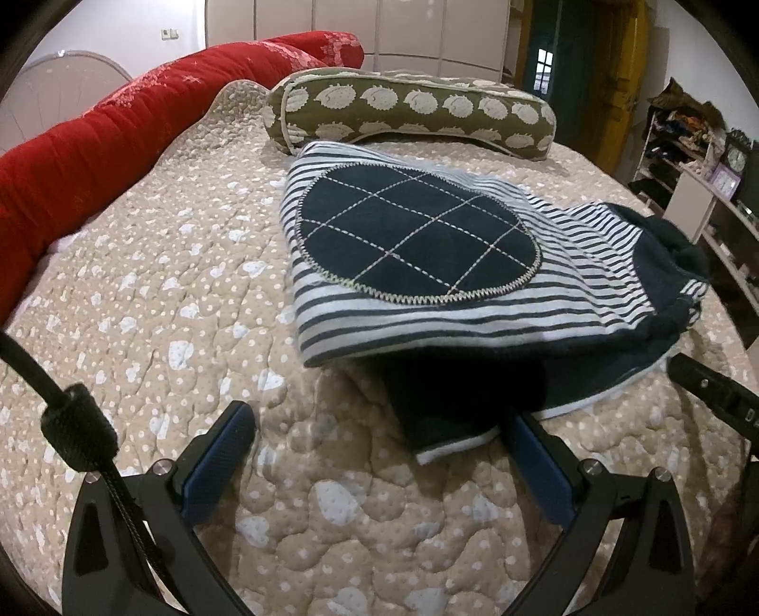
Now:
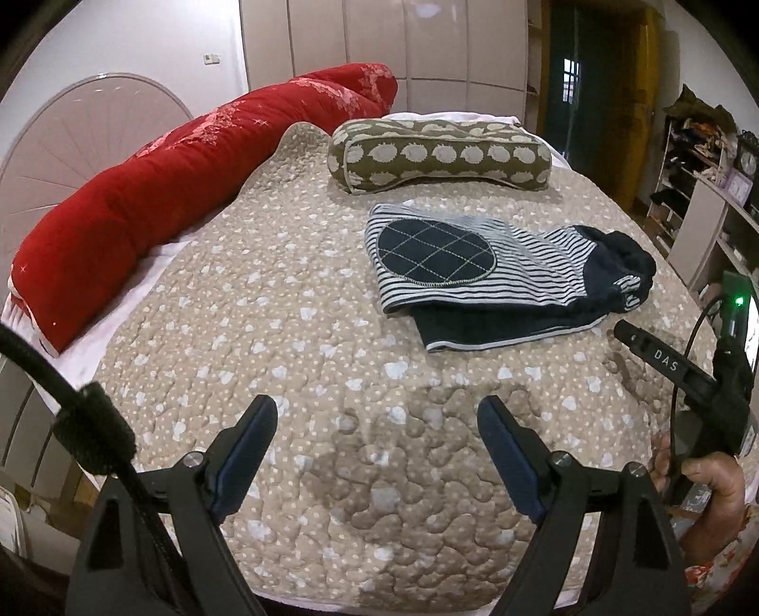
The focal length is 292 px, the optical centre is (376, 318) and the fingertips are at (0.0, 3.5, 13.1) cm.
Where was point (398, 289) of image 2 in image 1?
[337, 317]
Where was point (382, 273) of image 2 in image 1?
[302, 275]
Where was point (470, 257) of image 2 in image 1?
[495, 238]
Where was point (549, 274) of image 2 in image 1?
[603, 274]
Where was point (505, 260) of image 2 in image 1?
[549, 247]
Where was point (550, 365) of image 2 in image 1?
[622, 440]
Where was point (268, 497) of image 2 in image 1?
out of view
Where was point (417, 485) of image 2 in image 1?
out of view
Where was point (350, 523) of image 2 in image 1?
out of view
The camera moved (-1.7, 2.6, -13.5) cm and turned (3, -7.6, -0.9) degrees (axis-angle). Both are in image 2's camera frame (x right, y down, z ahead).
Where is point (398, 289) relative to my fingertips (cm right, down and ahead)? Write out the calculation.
Match in image 1: (337, 317)
Lens distortion: small
Corrected for the turn = (337, 317) rotated by (-3, 7.6, 0.9) degrees = (376, 332)
Parallax in y = 332 − 289 = 43 px
Pixels from centre = 332 − 318 = 14 px
Depth = (focal length × move down − pixels from centre × move ahead) / parallax = (292 × 2.6 − 14 × (-13.5)) / 43 = (759.2 − (-189)) / 43 = 948.2 / 43 = 22.1 cm
Right of the camera = (x − centre x) × depth / focal length = (398 − 376) × 22.1 / 292 = 1.7 cm
Down from the camera = (y − centre y) × depth / focal length = (289 − 318) × 22.1 / 292 = -2.2 cm
From the fingertips = (right, down, depth) − fingertips = (1.7, -2.2, 22.1) − (0.0, 3.5, 13.1) = (1.7, -5.7, 9.0) cm
Would the fingertips close on that exact spot? no
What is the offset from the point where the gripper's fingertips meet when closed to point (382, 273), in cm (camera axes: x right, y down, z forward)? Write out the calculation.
Match in image 1: (302, 275)
Lens distortion: small
Corrected for the turn = (302, 275) rotated by (-3, 7.6, 0.9) degrees = (343, 291)
Parallax in x = 343 − 382 = -39 px
Pixels from centre = 343 − 376 = -33 px
Depth = (focal length × move right − pixels from centre × move ahead) / parallax = (292 × (-1.7) − (-33) × (-13.5)) / (-39) = (-496.4 − 445.5) / (-39) = -941.9 / (-39) = 24.2 cm
Right of the camera = (x − centre x) × depth / focal length = (382 − 376) × 24.2 / 292 = 0.5 cm
Down from the camera = (y − centre y) × depth / focal length = (273 − 318) × 24.2 / 292 = -3.7 cm
From the fingertips = (right, down, depth) − fingertips = (0.5, -3.7, 24.2) − (0.0, 3.5, 13.1) = (0.5, -7.2, 11.1) cm
Would the fingertips close on that exact spot? no
